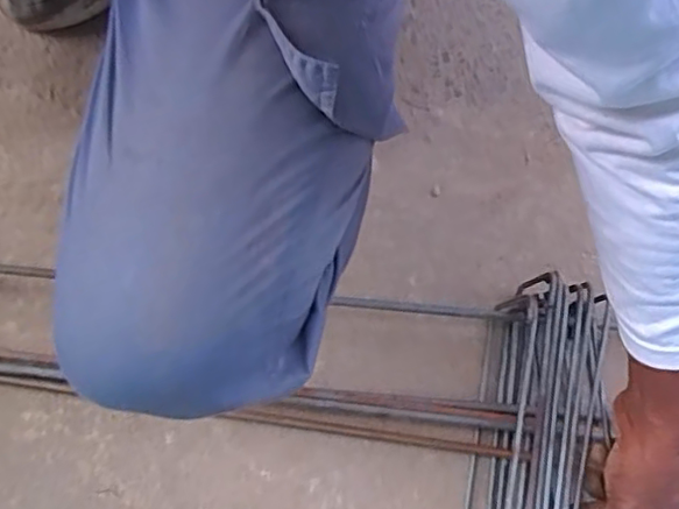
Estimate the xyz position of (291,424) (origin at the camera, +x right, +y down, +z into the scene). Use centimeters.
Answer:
(-4.4, 15.6, 62.1)

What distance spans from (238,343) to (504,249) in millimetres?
404

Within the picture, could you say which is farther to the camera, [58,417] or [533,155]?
[533,155]

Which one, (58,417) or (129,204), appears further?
(58,417)

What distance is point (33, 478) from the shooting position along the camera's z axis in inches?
23.76

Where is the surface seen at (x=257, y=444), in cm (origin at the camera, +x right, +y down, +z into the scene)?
(-7.4, 17.3, 62.0)

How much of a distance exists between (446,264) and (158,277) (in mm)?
399

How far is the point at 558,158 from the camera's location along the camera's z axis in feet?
2.33

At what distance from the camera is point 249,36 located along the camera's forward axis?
1.136 ft

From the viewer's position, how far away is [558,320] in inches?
23.25

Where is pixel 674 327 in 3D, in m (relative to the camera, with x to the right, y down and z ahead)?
(0.204, 0.045, 0.411)

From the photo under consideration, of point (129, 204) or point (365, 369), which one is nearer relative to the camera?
point (129, 204)

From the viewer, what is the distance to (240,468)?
0.61 meters

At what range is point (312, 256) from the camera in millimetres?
377

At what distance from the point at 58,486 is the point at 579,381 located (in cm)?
46.5

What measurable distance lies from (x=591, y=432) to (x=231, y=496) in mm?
317

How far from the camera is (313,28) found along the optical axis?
1.174 ft

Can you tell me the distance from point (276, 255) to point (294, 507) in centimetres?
34.3

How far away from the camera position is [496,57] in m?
0.72

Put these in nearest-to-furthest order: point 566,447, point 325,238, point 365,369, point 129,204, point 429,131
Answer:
point 129,204
point 325,238
point 566,447
point 365,369
point 429,131

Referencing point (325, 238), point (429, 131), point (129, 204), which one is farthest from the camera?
point (429, 131)

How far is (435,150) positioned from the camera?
0.70 m

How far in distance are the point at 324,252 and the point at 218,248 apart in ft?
0.23
